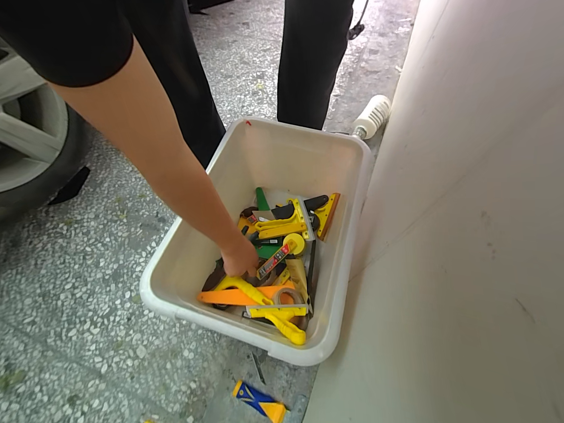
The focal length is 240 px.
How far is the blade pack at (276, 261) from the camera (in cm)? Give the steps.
Endpoints: (256, 277), (294, 241)
Physical size ≈ 13.7 cm
Apparent size = √((294 - 256)² + (277 - 241)²) = 52 px
Distance from the camera = focal length × physical size / apparent size = 240 × 13.7 / 52 = 63.2 cm
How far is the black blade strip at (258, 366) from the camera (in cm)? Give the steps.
Endpoints: (252, 351), (264, 385)
Physical size ≈ 8.3 cm
Apparent size = √((264 - 252)² + (385 - 351)²) = 36 px
Distance from the camera = focal length × physical size / apparent size = 240 × 8.3 / 36 = 55.3 cm
